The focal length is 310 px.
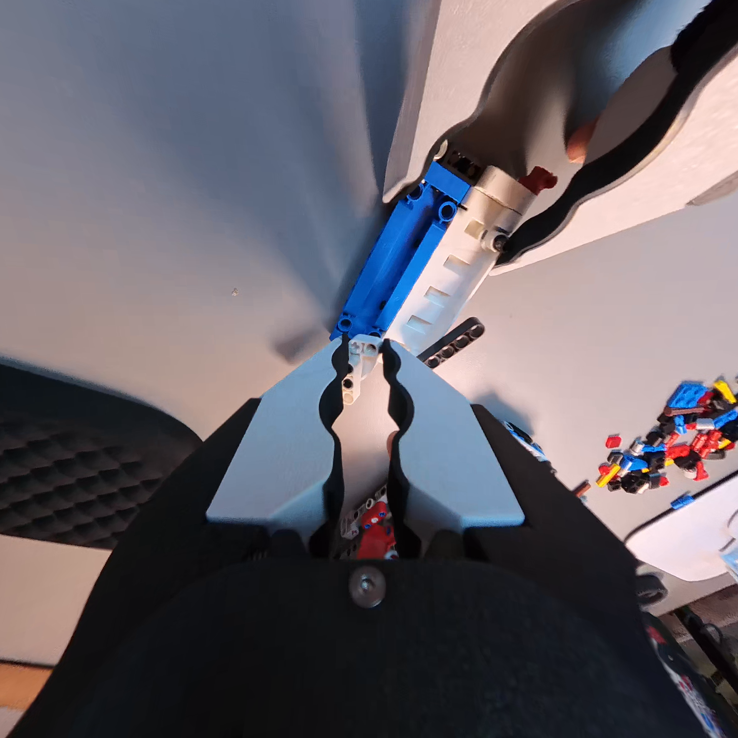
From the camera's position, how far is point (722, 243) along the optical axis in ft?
0.494

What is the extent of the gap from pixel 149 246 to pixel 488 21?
0.464ft

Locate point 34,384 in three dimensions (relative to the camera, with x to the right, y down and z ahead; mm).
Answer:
(-172, 8, 159)

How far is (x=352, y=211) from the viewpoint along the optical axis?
0.133m

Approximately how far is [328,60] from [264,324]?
0.106 metres

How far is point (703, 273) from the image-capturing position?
6.23 inches

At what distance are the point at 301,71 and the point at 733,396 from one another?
0.988 feet

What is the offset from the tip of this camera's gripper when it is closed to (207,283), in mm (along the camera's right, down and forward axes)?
(-76, -26, -7)

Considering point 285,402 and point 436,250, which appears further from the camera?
point 436,250

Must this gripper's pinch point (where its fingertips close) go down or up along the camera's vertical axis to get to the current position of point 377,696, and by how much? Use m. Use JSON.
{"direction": "down", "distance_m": 0.056}

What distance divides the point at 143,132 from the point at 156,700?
0.528 feet

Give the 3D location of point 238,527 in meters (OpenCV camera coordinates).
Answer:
(-0.026, 0.032, 0.062)

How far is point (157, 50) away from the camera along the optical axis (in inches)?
4.10

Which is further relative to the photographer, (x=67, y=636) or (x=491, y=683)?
(x=67, y=636)

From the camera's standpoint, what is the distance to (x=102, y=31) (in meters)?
0.101

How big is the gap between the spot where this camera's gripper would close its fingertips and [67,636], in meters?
0.441

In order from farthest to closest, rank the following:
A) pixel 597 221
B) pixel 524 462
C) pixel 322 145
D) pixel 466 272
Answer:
pixel 466 272, pixel 322 145, pixel 597 221, pixel 524 462

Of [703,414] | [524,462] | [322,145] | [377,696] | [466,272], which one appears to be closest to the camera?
[377,696]

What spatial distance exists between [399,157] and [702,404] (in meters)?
0.251

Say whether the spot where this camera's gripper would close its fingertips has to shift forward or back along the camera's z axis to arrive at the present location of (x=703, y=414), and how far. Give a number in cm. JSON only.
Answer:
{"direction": "forward", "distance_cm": 5.6}

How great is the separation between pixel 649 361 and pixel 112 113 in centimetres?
28.5

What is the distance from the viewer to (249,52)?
10.6cm

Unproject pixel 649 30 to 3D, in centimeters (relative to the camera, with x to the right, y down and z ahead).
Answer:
(9.9, -11.9, 10.9)

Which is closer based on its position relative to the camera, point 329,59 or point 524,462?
point 524,462

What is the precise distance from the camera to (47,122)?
112mm

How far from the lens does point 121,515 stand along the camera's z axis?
0.196 metres

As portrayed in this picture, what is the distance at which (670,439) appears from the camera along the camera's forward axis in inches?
8.58
